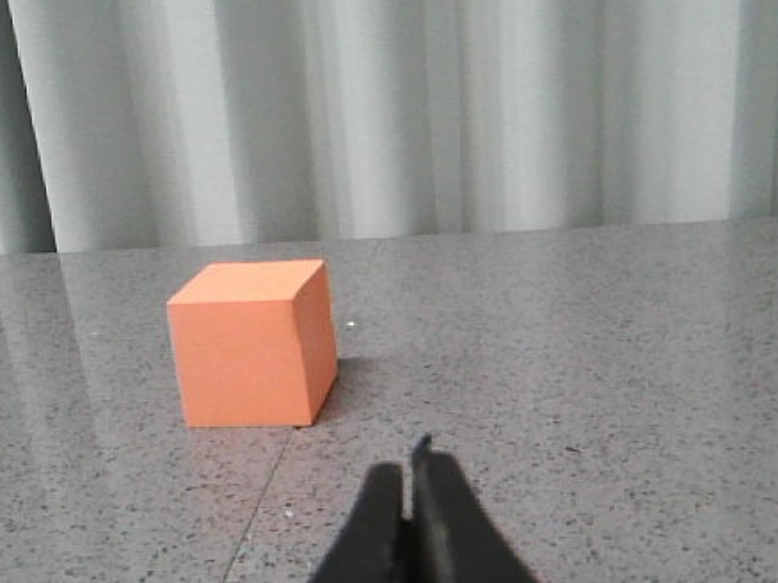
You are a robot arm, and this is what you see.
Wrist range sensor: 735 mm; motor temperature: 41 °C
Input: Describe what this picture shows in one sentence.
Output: An orange block sits on a speckled grey surface in front of pale grey hanging folds, with dark gripper tips at the bottom edge.
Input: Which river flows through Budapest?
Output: The Danube
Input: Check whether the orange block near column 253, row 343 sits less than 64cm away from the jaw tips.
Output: yes
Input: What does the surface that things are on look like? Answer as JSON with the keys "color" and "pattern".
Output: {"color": "grey", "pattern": "speckled"}
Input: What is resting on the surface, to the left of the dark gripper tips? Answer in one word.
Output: Block
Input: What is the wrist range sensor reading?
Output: The wrist range sensor reads 735 mm.
